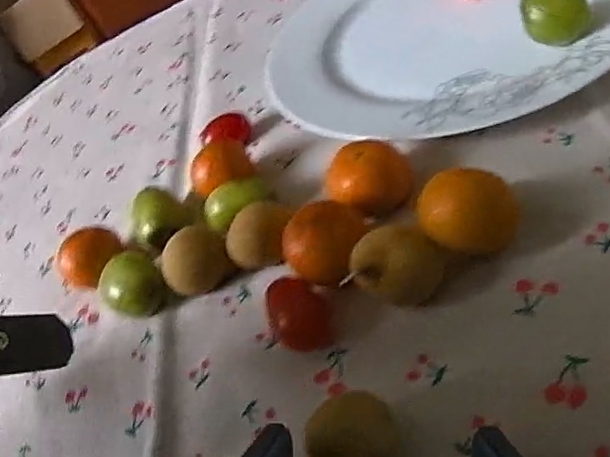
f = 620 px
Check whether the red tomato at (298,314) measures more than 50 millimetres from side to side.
No.

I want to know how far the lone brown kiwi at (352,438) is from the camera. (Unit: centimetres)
16.5 centimetres.

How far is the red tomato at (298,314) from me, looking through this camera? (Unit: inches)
Approximately 8.2 inches.

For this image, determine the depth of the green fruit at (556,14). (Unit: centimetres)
The depth is 25.0 centimetres.

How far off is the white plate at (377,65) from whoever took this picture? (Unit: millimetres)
Looks like 304 millimetres.

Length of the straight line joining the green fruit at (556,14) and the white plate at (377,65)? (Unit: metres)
That's roughly 0.097 metres.

